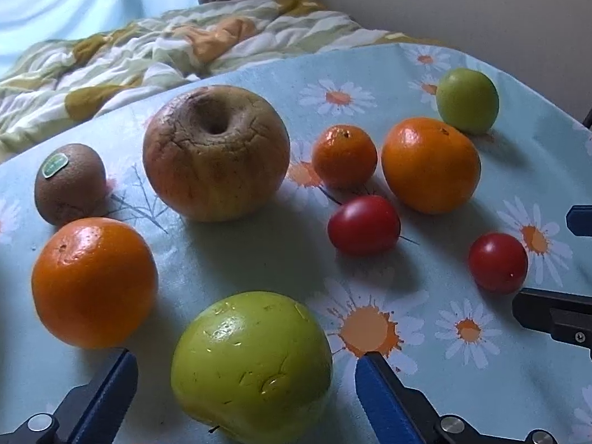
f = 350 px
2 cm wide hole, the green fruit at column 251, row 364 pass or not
Nope.
